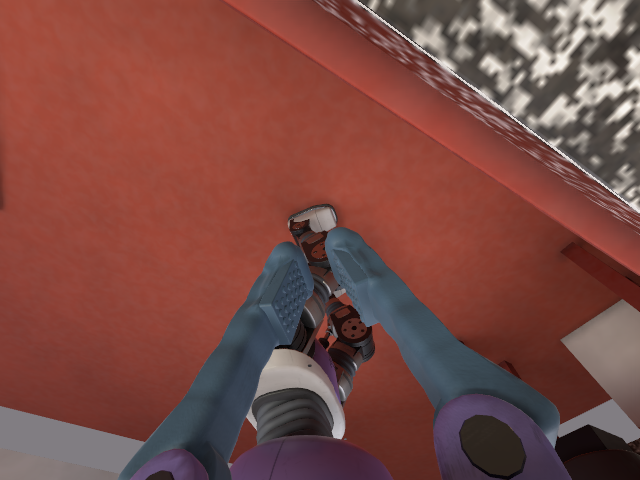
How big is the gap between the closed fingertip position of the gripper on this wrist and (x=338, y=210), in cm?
98.9

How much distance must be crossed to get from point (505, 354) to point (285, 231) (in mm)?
1421

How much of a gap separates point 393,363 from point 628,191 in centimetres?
168.6

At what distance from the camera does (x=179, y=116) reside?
944 mm

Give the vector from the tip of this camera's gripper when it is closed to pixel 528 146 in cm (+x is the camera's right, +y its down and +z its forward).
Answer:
(10.5, -5.7, 0.2)

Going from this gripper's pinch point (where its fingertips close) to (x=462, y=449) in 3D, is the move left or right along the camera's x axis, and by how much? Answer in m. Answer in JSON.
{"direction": "right", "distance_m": 0.024}

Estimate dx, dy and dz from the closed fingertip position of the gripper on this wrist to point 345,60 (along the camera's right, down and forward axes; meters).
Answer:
(0.014, -0.102, 0.005)

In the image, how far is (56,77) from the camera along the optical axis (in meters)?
0.891

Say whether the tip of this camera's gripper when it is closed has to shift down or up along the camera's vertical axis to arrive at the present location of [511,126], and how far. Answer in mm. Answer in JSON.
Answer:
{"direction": "up", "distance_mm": 59}

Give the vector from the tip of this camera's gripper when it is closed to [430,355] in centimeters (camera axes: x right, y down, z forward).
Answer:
(2.7, 1.8, -7.0)

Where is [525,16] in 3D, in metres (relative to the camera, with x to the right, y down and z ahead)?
(0.068, -0.074, 0.092)

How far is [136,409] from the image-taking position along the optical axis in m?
1.923

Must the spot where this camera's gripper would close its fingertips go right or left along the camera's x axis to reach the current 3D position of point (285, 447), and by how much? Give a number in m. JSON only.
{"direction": "left", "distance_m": 0.054}

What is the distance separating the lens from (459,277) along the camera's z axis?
4.182ft

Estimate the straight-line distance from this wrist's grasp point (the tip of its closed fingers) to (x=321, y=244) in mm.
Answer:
687

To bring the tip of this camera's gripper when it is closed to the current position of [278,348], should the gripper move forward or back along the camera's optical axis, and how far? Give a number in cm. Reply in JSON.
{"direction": "forward", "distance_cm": 46.2}

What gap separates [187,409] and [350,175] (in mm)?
1019

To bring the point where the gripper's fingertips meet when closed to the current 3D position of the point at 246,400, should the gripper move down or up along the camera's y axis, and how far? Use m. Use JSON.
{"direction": "down", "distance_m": 0.039}

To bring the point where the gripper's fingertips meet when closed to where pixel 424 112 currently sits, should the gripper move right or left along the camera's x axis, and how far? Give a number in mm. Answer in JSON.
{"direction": "right", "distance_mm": 58}

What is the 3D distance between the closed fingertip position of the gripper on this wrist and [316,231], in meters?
0.933
